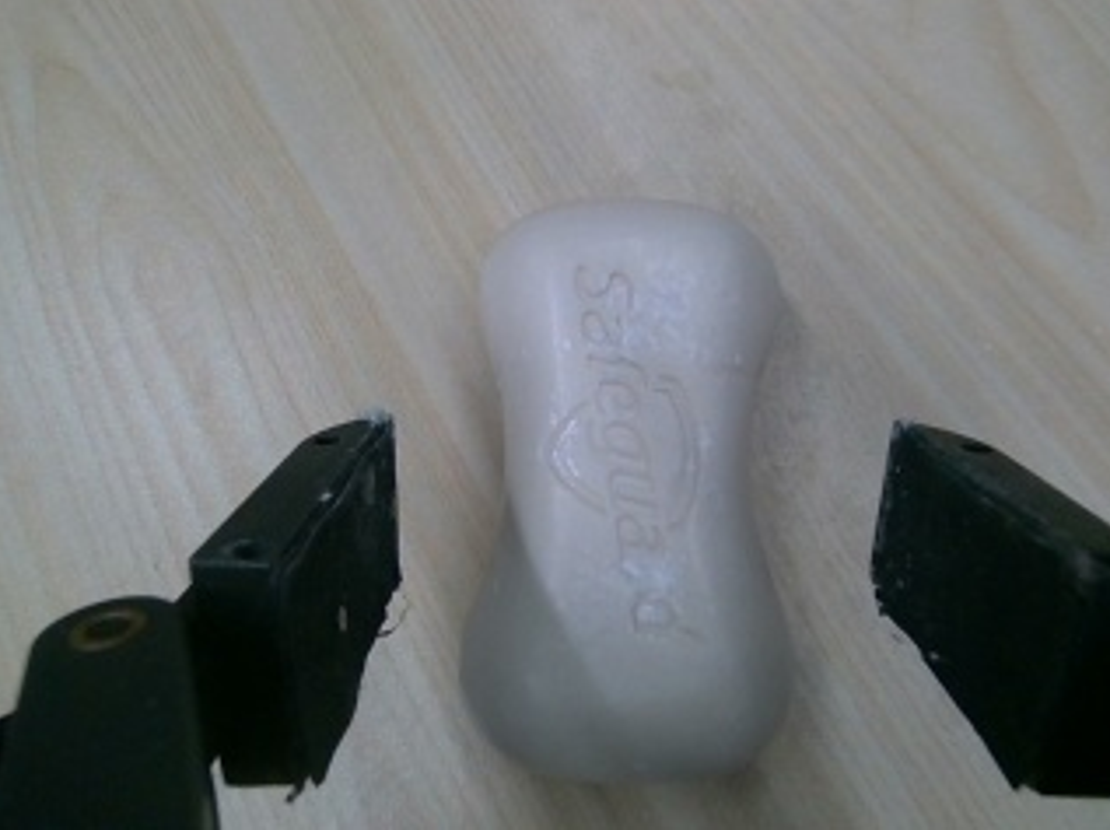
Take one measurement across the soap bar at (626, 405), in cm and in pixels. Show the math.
True span ≈ 9.0 cm
Edge pixels: (626, 201), (626, 779)
Span in pixels = 779 − 201 = 578 px
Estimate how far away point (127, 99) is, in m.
0.161
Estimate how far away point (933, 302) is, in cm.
15.0
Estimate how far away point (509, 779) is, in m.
0.132
